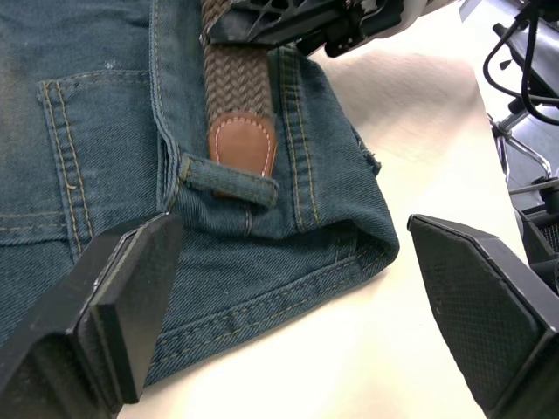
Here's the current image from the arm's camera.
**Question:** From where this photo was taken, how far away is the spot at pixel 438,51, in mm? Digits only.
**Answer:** 310

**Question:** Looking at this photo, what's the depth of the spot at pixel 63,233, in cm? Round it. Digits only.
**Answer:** 13

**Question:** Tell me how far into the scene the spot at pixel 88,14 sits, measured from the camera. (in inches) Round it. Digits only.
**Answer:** 7

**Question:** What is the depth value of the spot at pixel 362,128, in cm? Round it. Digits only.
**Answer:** 23

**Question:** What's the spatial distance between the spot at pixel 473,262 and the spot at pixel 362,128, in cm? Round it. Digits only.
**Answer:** 18

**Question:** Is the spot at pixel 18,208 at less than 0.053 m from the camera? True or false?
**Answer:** False.

